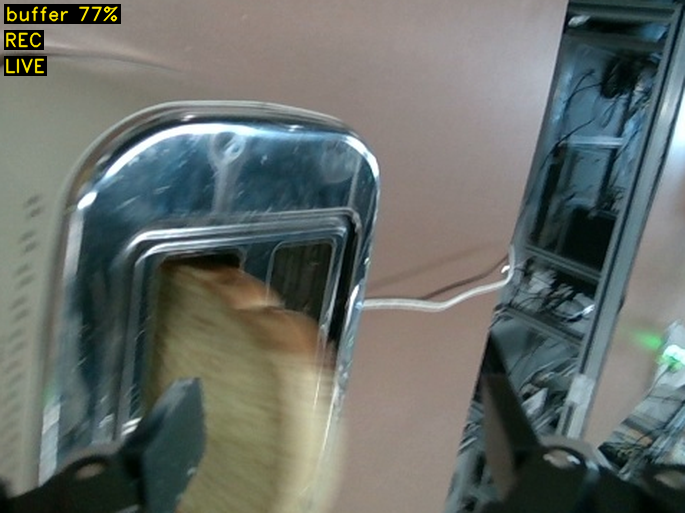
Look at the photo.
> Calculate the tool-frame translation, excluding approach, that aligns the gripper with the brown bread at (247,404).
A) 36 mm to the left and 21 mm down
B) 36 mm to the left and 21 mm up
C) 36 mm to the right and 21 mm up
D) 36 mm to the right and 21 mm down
A) 36 mm to the left and 21 mm down
